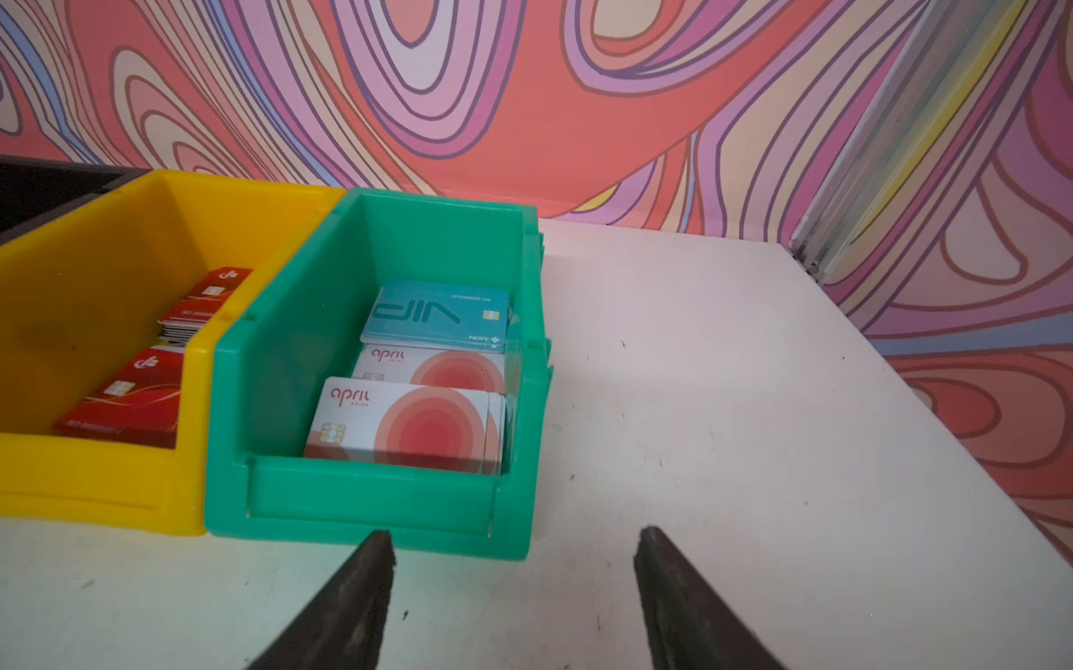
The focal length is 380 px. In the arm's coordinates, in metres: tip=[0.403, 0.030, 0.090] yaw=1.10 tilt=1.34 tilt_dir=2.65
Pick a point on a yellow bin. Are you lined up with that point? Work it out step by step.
Yellow bin: at (95, 275)
Where the gripper would land if lowered vertically: (498, 642)
Gap right in the image: about -0.217 m
Gap up in the image: about 0.132 m
Image right, in the arm's axes = (cos(yaw), sin(yaw)) = (cos(1.10), sin(1.10)) = (0.454, 0.891)
Image up, in the arm's axes = (-sin(yaw), cos(yaw)) = (-0.891, 0.454)
Move = gap right * image right + gap up * image up = -0.217 * (0.454, 0.891) + 0.132 * (-0.891, 0.454) = (-0.216, -0.133) m
New position = tip + move = (0.403, 0.030) + (-0.216, -0.133) = (0.187, -0.103) m
Length of the move = sqrt((-0.216)^2 + (-0.133)^2) = 0.254 m
Lined up (within 0.02 m)? 0.254 >= 0.02, so no
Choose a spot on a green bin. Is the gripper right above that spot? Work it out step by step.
Green bin: at (277, 494)
Where the gripper would land if lowered vertically: (498, 642)
Gap right in the image: about -0.085 m
Gap up in the image: about 0.033 m
Image right, in the arm's axes = (cos(yaw), sin(yaw)) = (cos(1.10), sin(1.10)) = (0.454, 0.891)
Image up, in the arm's axes = (-sin(yaw), cos(yaw)) = (-0.891, 0.454)
Move = gap right * image right + gap up * image up = -0.085 * (0.454, 0.891) + 0.033 * (-0.891, 0.454) = (-0.068, -0.061) m
New position = tip + move = (0.403, 0.030) + (-0.068, -0.061) = (0.335, -0.031) m
Length of the move = sqrt((-0.068)^2 + (-0.061)^2) = 0.091 m
Lined up (within 0.02 m)? 0.091 >= 0.02, so no
